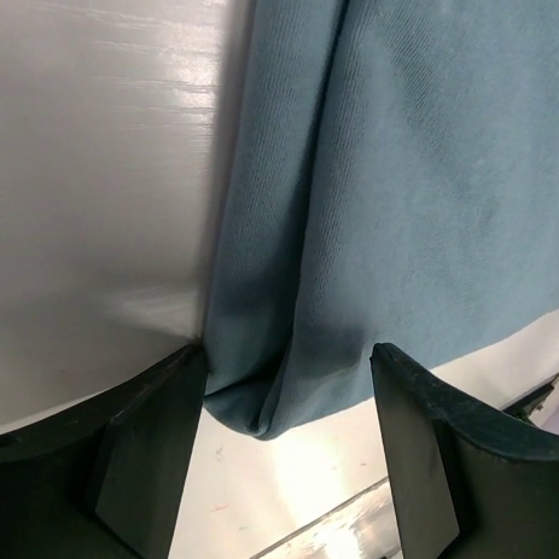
How big is the sideways gap from the hand to the blue cloth near [450, 159], and which way, in mm? Reply in plain English.

The lateral offset of the blue cloth near [450, 159] from the gripper fingertips is 49 mm to the right.

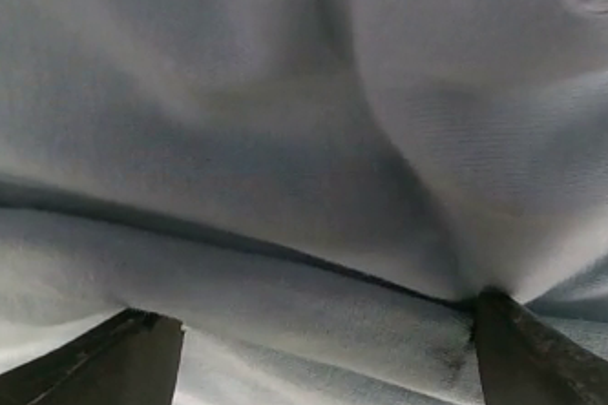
How big is the sideways gap from the hand to the cloth near [254, 61], and which way, in mm? Reply in plain English.

The lateral offset of the cloth near [254, 61] from the gripper fingertips is 8 mm to the left.

